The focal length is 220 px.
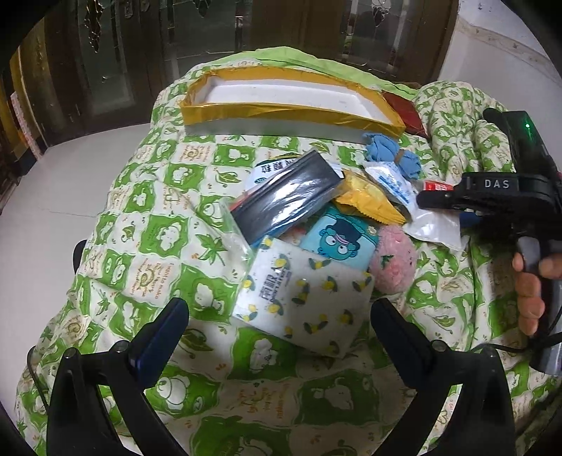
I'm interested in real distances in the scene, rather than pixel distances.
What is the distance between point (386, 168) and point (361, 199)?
2.32 inches

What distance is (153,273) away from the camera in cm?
13.8

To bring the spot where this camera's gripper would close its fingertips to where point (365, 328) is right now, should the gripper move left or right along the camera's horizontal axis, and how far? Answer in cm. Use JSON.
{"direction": "right", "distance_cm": 6.1}

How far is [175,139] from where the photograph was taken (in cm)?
22.5

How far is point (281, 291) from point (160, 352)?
73mm

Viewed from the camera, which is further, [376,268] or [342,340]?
[376,268]

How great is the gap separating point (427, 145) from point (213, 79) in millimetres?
401

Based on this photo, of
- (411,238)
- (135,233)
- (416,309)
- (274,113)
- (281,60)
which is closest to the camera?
(416,309)

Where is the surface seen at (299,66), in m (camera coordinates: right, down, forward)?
(0.043, -0.375, 0.366)

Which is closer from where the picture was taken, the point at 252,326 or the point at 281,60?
the point at 252,326

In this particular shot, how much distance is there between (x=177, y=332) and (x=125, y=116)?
168.1 cm

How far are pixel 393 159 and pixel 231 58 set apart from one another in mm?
422

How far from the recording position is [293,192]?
149mm

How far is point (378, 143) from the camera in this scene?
21.3 cm

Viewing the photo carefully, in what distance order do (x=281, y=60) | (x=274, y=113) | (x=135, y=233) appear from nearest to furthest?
1. (x=135, y=233)
2. (x=274, y=113)
3. (x=281, y=60)

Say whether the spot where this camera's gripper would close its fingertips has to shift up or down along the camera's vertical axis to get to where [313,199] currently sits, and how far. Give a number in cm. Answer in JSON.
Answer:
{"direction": "up", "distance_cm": 6.0}

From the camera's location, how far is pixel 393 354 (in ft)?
0.236

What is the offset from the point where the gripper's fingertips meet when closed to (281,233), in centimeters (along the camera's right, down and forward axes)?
(0.1, -3.7, 2.2)

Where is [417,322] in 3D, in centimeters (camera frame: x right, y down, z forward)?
(10.1, 6.4, 12.6)

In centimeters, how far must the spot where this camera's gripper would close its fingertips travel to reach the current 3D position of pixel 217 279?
4.8

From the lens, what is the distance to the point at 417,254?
157mm

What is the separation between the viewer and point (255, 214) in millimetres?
154

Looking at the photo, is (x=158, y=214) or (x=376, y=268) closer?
(x=376, y=268)

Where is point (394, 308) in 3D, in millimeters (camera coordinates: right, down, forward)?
(53, 34, 87)

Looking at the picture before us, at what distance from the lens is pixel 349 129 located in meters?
0.240

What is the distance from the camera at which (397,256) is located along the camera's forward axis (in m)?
0.149

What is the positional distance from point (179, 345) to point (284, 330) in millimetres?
65
